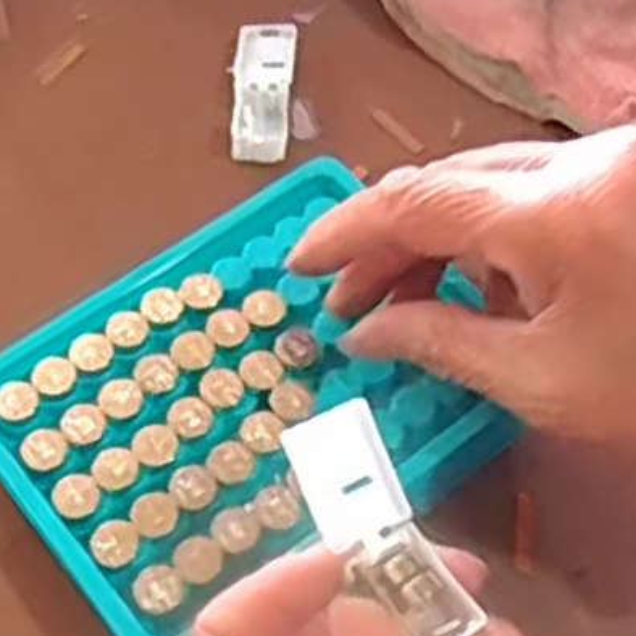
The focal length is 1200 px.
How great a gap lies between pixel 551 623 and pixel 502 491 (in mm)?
38

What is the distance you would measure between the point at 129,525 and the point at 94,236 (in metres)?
0.116

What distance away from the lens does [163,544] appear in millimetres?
287

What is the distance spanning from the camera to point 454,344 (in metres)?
0.286

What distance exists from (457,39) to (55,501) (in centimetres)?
21.4

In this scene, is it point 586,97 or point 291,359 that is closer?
point 291,359

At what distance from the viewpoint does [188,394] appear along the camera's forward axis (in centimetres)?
30.8

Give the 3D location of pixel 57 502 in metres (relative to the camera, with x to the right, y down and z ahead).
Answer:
(-0.063, 0.045, 0.291)

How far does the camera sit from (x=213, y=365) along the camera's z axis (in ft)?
1.032

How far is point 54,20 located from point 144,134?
6.7cm

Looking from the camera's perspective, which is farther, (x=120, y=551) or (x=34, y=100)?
(x=34, y=100)

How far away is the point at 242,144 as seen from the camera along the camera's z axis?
1.284 ft

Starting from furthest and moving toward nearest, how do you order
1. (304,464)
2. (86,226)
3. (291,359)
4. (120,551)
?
(86,226) → (291,359) → (120,551) → (304,464)

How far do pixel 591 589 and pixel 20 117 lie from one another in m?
0.236

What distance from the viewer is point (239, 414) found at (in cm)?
30.9

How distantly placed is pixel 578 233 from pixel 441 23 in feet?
0.591

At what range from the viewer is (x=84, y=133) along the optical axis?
0.397 metres

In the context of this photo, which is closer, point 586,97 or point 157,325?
point 157,325

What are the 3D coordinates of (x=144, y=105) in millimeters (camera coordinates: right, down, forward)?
(-59, -72, 405)

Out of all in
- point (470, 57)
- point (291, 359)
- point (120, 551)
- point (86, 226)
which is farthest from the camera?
point (470, 57)

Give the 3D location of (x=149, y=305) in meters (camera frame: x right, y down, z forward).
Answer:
(-0.046, -0.003, 0.324)

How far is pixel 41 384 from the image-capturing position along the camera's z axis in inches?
12.16

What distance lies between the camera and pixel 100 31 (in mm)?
425
